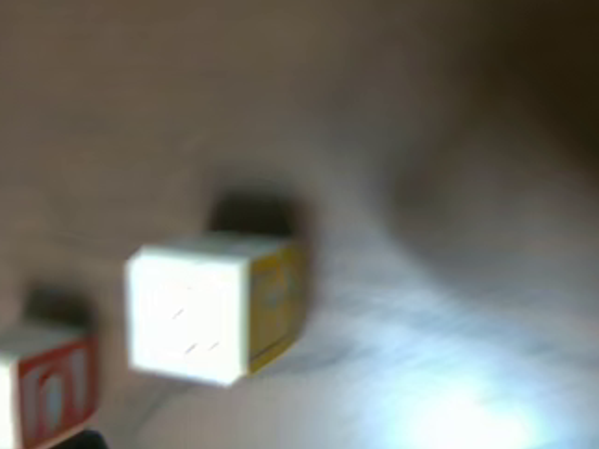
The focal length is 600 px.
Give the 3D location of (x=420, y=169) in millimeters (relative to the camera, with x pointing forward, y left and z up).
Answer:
(149, -30, 14)

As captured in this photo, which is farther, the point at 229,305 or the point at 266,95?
the point at 266,95

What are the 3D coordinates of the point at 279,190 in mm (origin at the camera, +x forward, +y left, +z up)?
(167, 5, 9)

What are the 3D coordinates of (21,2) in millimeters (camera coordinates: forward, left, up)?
(196, 81, 65)

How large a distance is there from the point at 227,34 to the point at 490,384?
115 mm

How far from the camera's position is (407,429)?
0.520ft

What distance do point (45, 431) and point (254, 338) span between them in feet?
0.27

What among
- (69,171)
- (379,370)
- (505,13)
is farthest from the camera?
(69,171)

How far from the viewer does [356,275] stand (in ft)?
0.52

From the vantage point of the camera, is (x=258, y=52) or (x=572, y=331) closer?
(x=572, y=331)

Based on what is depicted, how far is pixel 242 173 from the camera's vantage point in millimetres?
171

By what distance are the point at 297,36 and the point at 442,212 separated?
0.06m

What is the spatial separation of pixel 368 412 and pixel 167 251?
69 millimetres

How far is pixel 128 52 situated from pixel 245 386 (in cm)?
10.1

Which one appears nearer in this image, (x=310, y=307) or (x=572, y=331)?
(x=572, y=331)

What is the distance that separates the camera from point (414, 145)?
14.9 centimetres

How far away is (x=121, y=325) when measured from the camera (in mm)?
196

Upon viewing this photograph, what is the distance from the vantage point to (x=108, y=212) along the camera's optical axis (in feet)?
0.63

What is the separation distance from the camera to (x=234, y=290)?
14.1 centimetres

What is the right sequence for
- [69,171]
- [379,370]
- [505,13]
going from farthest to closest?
[69,171] → [379,370] → [505,13]

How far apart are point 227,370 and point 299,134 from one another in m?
0.06

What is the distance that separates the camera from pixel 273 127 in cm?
16.5

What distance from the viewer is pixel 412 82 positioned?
147 mm
